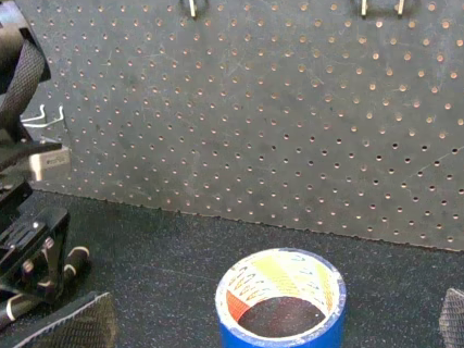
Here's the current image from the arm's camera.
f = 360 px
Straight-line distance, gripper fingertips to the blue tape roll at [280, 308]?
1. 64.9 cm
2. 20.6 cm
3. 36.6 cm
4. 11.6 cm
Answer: 2. 20.6 cm
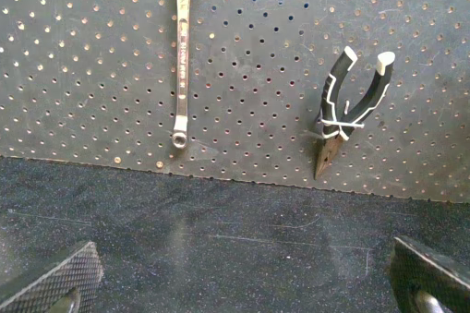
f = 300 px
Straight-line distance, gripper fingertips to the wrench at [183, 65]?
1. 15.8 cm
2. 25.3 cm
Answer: 2. 25.3 cm
